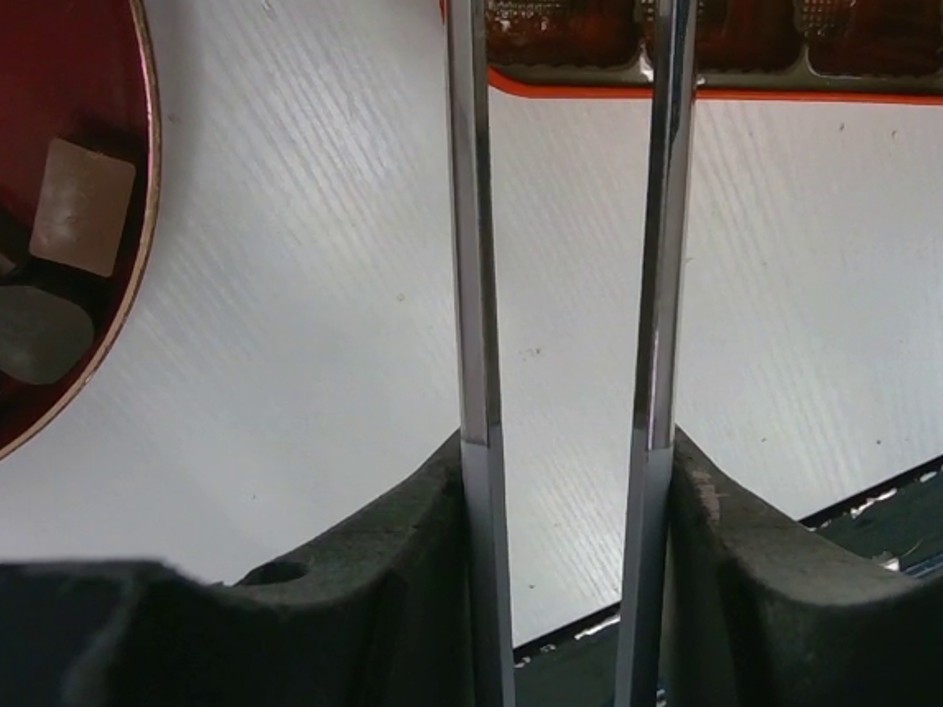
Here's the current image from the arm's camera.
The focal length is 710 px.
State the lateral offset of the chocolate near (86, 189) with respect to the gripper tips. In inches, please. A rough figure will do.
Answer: 5 inches to the left.
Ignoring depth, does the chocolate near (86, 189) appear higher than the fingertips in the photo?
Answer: Yes.
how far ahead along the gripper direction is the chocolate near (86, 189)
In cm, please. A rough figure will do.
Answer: Approximately 8 centimeters.
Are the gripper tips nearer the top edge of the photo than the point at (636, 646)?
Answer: Yes.
